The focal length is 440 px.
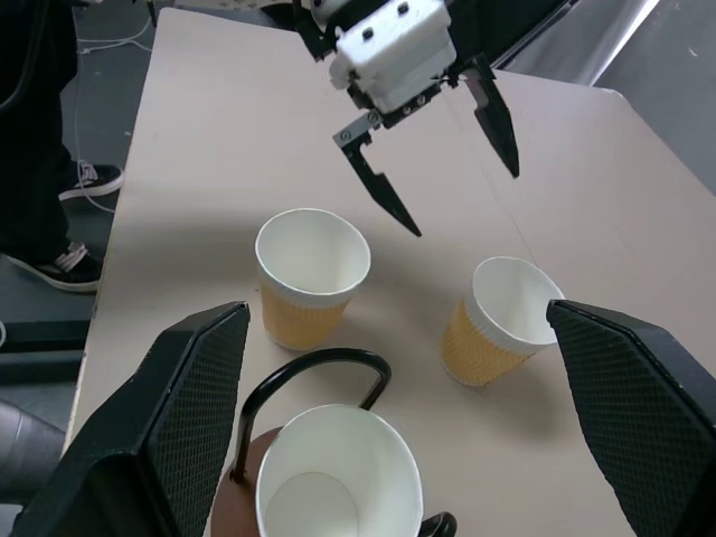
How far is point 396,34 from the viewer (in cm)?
18.7

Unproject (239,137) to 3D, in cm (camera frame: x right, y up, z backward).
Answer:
(-11.9, 13.9, -46.1)

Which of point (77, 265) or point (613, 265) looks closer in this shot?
point (613, 265)

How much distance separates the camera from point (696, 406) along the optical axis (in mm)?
62

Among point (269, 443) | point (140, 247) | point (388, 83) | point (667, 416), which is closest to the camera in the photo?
point (667, 416)

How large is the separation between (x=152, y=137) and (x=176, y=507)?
0.44 m

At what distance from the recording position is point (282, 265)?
315 mm

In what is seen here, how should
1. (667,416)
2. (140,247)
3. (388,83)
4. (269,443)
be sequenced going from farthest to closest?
(140,247)
(269,443)
(388,83)
(667,416)

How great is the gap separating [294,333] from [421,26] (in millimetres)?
203

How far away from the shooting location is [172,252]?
0.35 metres

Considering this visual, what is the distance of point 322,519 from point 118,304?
7.99 inches

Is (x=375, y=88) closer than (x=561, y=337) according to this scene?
No

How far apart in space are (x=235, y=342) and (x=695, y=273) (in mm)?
600

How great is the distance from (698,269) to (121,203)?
2.073ft

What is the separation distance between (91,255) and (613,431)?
53.71 inches

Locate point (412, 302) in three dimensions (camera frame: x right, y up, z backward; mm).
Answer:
(51, -29, -381)

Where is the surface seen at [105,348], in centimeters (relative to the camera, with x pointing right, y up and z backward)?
(-16.7, -5.3, -29.5)

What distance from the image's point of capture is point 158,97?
1.539 feet

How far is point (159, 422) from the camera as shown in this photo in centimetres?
6.0

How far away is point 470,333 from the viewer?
12.05 inches

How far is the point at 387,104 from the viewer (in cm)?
21.2

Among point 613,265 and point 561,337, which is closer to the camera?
point 561,337

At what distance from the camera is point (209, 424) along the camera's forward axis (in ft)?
0.25
